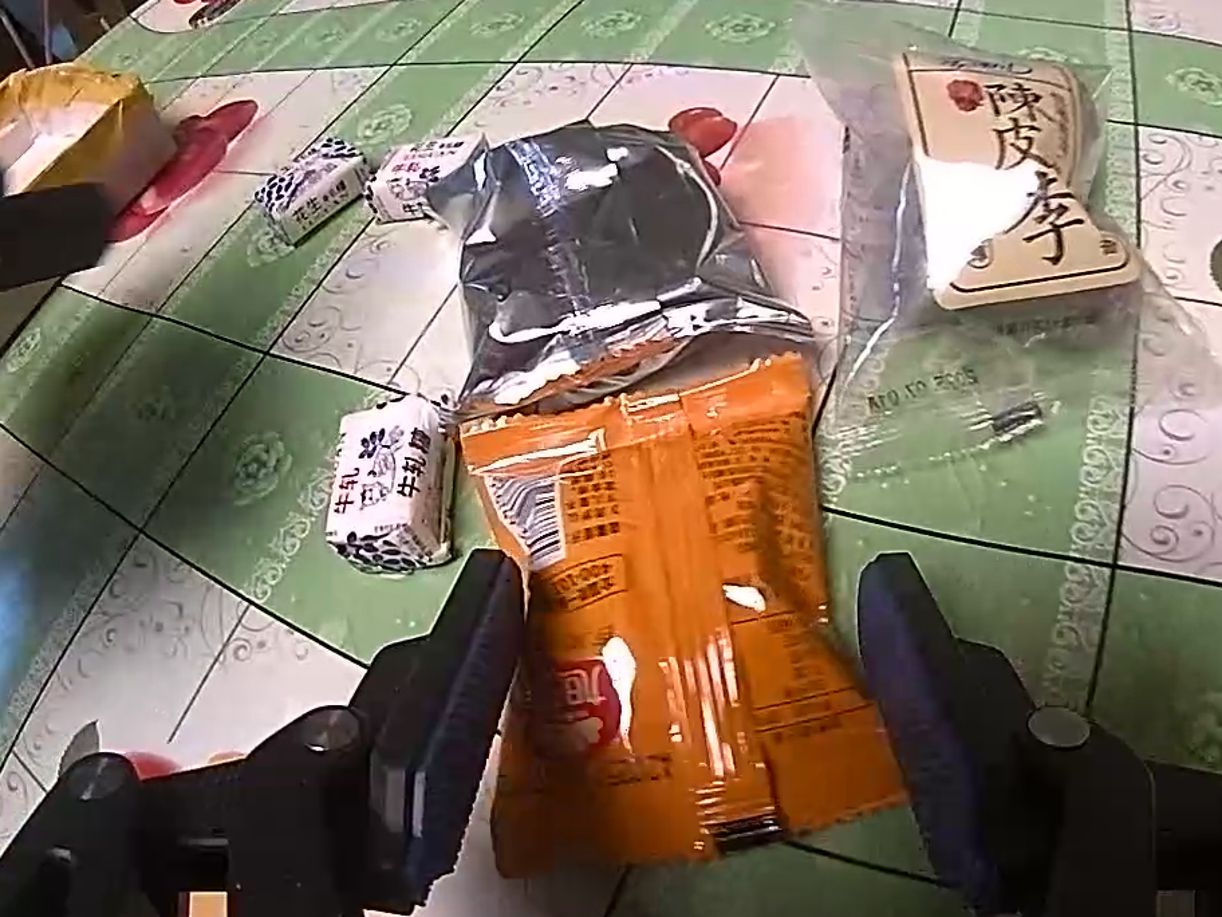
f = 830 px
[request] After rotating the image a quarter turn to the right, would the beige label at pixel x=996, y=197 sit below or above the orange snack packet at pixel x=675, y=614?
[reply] below
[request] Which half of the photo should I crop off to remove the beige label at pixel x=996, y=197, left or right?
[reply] right
